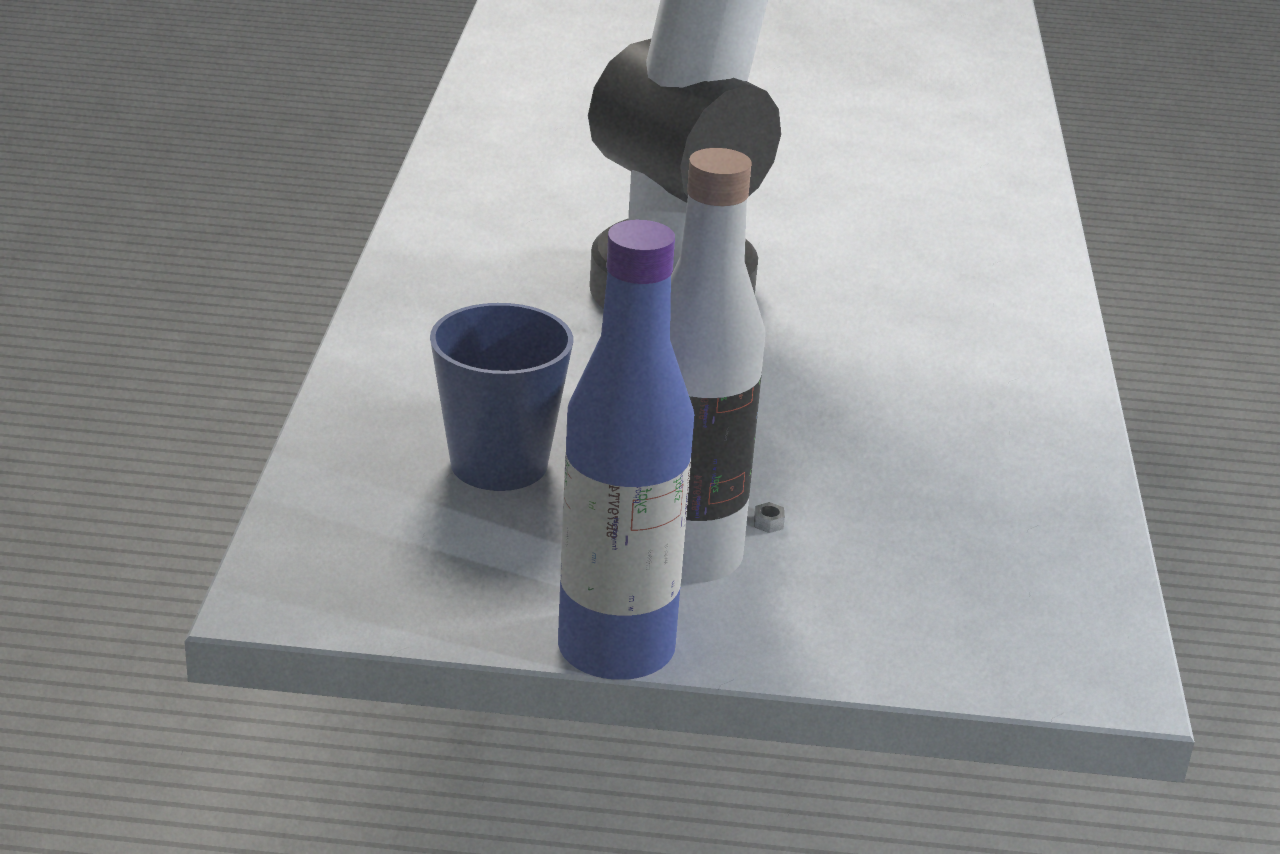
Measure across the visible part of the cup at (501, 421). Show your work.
Real size ~ 10.7 cm
Edges: (501, 303), (501, 490)
Size in pixels = 490 - 303 = 187 px
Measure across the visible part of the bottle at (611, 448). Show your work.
Real size ~ 5.8 cm
Edges: (566, 446), (690, 452)
Size in pixels = sqrt((690 - 566)**2 + (452 - 446)**2) = 124 px
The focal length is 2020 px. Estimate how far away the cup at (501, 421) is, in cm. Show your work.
Depth = focal length * real size / size in pixels = 2020 * 10.7 / 187 = 115.6 cm
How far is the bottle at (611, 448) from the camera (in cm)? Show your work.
Depth = focal length * real size / size in pixels = 2020 * 5.8 / 124 = 94.5 cm
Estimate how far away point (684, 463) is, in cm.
95.3
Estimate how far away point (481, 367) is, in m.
1.16
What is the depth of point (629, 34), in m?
1.74
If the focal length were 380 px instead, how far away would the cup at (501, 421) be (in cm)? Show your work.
Depth = focal length * real size / size in pixels = 380 * 10.7 / 187 = 21.7 cm
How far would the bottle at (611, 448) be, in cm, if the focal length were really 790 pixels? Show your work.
Depth = focal length * real size / size in pixels = 790 * 5.8 / 124 = 37.0 cm
